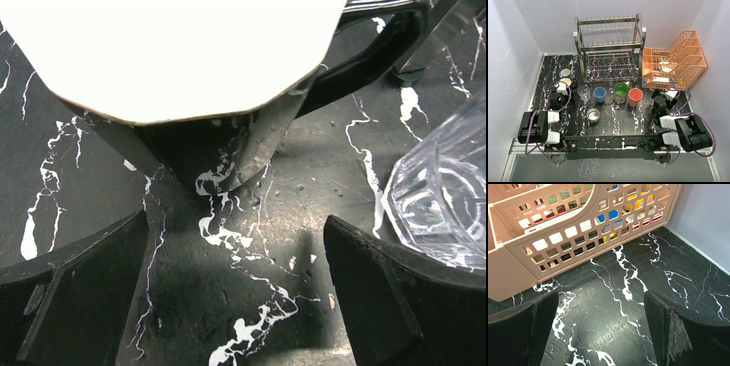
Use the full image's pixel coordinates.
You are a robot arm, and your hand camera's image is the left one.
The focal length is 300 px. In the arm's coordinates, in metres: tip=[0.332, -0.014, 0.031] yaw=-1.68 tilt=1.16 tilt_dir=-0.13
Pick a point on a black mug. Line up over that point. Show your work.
Black mug: at (220, 153)
Where the gripper would land: (232, 228)
Gap right in the image ≈ -0.006 m
Gap up in the image ≈ 0.010 m
Image right, in the arm's axes = (cos(yaw), sin(yaw)) = (cos(-1.68), sin(-1.68)) = (-0.109, -0.994)
Image up, in the arm's axes = (-sin(yaw), cos(yaw)) = (0.994, -0.109)
Move = gap right · image right + gap up · image up = -0.006 · (-0.109, -0.994) + 0.010 · (0.994, -0.109) = (0.011, 0.005) m
Target = tip + move = (0.332, -0.014) + (0.011, 0.005) = (0.343, -0.009) m
Distance to move = √(0.011² + 0.005²) = 0.012 m
Already lined up (within 0.02 m)? 0.012 < 0.02, so yes
